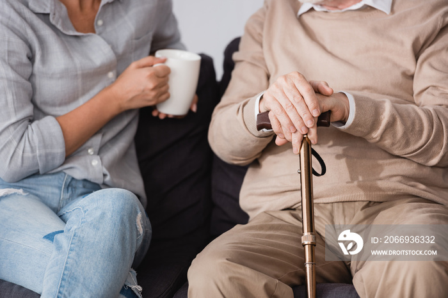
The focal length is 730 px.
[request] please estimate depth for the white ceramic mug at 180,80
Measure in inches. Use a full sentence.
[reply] Measured from the camera, the white ceramic mug at 180,80 is 52 inches away.
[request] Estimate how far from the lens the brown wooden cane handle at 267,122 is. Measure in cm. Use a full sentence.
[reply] The camera sees the brown wooden cane handle at 267,122 at a depth of 115 centimetres.
